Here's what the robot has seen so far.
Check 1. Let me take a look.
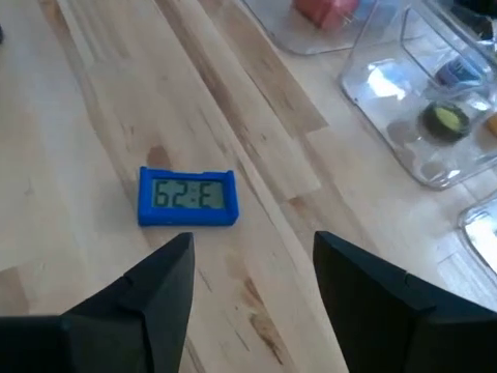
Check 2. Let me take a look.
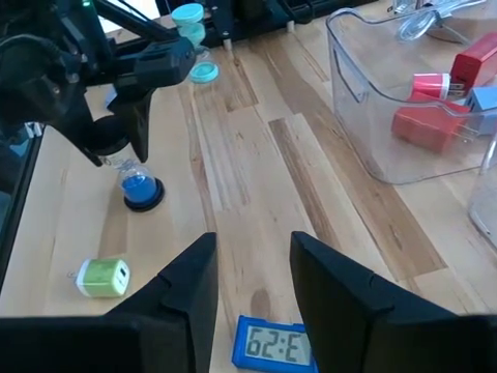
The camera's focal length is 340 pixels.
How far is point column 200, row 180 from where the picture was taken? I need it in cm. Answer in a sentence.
The scene depth at point column 200, row 180 is 37.4 centimetres.

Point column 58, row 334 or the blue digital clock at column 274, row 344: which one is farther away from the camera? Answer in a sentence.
Comparing point column 58, row 334 with the blue digital clock at column 274, row 344, the object at greater depth is the blue digital clock at column 274, row 344.

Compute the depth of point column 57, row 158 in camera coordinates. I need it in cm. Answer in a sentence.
The distance from the camera to point column 57, row 158 comes out to 43.9 centimetres.

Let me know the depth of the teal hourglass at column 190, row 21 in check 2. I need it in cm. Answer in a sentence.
The camera is separated from the teal hourglass at column 190, row 21 in check 2 by 43.8 centimetres.

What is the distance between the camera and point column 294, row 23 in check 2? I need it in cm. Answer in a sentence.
The range from the camera to point column 294, row 23 in check 2 is 56.3 centimetres.

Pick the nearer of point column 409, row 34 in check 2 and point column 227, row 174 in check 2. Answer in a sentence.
Of the two, point column 409, row 34 in check 2 and point column 227, row 174 in check 2, the one nearest the camera is point column 227, row 174 in check 2.

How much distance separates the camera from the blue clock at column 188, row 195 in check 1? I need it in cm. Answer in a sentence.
The range from the camera to the blue clock at column 188, row 195 in check 1 is 21.2 centimetres.

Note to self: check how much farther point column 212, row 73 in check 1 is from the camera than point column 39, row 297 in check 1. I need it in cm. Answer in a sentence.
Along the viewing axis, point column 212, row 73 in check 1 lies beyond point column 39, row 297 in check 1 by 12.3 centimetres.

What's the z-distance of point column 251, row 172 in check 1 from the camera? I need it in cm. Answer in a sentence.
Relative to the camera, point column 251, row 172 in check 1 sits at a depth of 25.0 centimetres.

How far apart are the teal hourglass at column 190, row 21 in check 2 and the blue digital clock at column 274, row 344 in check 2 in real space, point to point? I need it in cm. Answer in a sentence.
A straight line from the teal hourglass at column 190, row 21 in check 2 to the blue digital clock at column 274, row 344 in check 2 would be 39.8 centimetres long.

